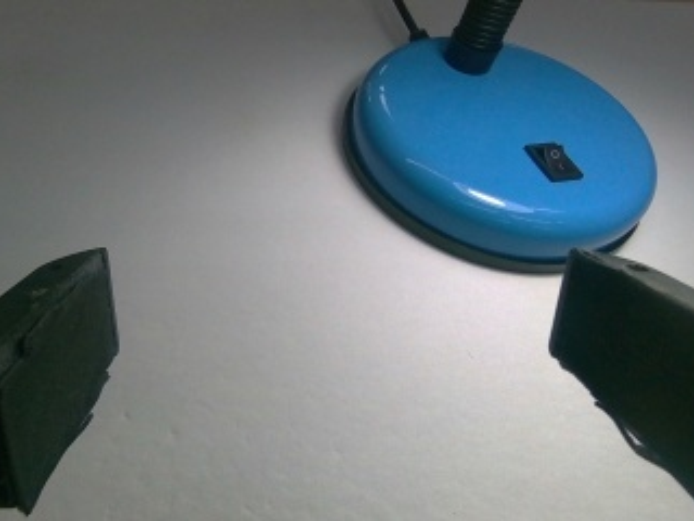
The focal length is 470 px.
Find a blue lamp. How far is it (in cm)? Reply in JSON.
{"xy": [502, 157], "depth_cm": 19.2}
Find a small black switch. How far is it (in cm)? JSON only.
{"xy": [547, 155], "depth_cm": 19.2}
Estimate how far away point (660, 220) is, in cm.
21.6
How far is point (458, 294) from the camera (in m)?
0.18
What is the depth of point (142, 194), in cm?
19.2
